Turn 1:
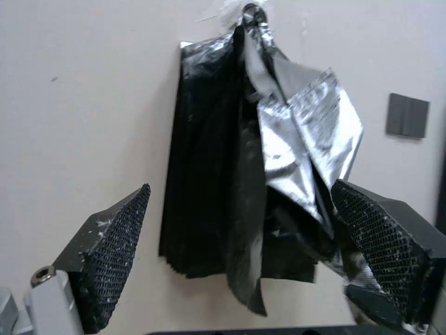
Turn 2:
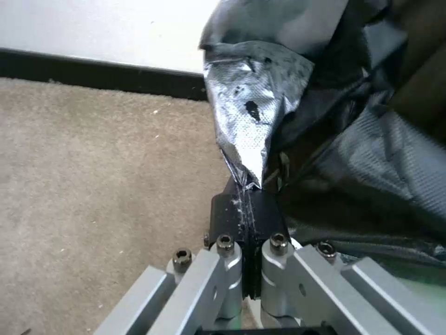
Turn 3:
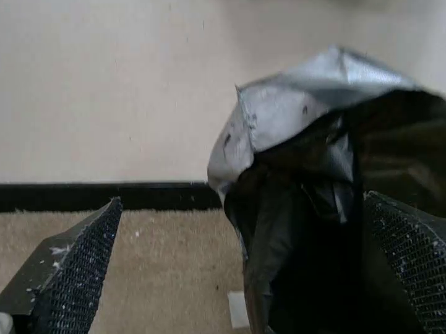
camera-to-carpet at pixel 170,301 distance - 50.5 cm
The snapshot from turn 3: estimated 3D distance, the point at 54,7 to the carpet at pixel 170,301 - 38.2 cm
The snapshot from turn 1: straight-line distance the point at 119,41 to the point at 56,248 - 31.3 cm
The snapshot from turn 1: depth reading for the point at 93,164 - 42.9 cm
